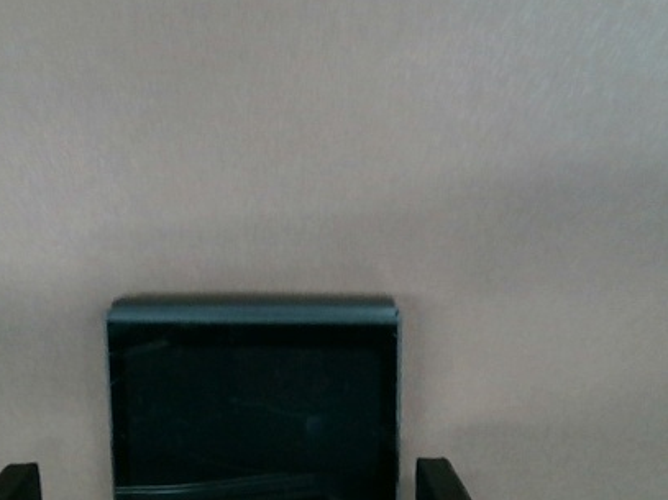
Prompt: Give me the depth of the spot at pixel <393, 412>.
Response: 15.3 centimeters

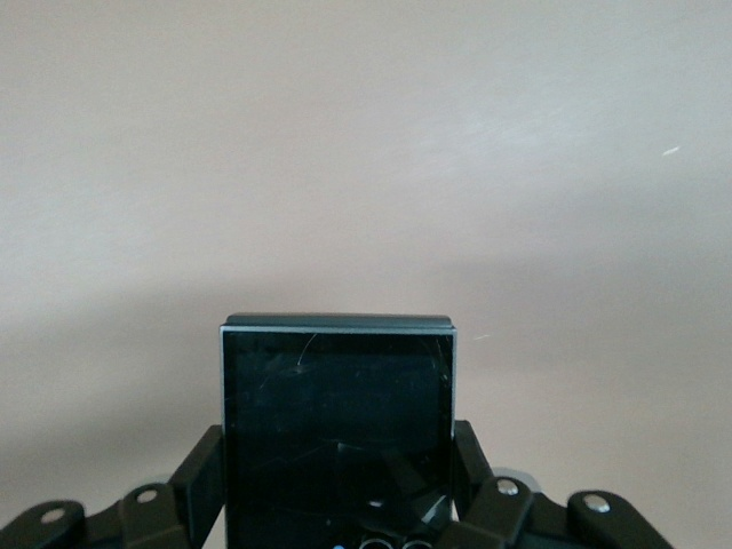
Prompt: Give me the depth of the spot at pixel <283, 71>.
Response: 31.1 centimeters

